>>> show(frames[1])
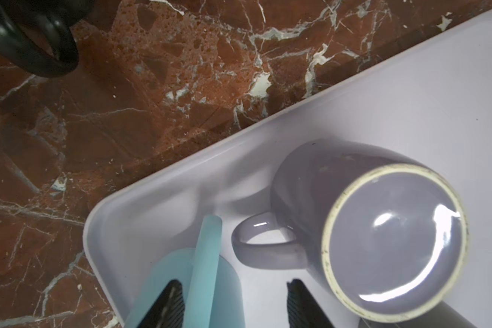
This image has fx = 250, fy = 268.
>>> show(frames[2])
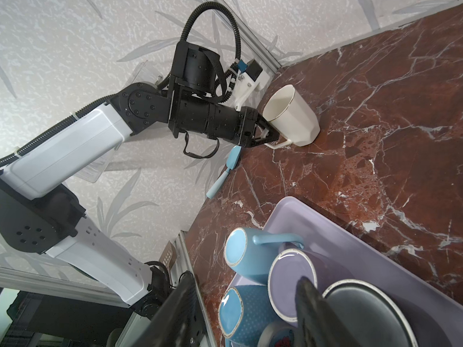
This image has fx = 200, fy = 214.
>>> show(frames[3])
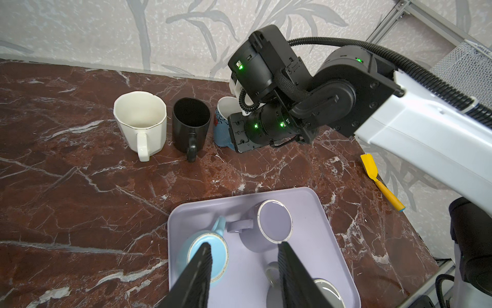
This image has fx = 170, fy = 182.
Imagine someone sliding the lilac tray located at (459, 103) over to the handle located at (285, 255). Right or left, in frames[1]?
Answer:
Left.
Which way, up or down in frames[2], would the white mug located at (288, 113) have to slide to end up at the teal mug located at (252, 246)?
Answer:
Down.
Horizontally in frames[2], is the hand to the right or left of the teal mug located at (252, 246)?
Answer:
Left.
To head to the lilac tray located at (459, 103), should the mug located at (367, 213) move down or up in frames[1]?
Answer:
Up.
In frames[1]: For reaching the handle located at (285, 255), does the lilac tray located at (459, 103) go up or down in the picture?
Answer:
Down.
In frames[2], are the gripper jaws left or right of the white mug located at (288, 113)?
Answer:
Left.
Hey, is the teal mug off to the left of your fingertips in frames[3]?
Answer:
Yes.
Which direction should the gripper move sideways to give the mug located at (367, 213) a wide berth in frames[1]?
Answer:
Left.
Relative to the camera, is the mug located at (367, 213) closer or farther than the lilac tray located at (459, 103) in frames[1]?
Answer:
Closer.
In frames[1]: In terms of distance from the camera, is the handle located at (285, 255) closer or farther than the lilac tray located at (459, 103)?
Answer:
Closer.
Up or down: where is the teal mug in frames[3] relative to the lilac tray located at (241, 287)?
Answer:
Up.
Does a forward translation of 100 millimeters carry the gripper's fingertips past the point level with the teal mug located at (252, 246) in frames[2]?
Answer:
No.
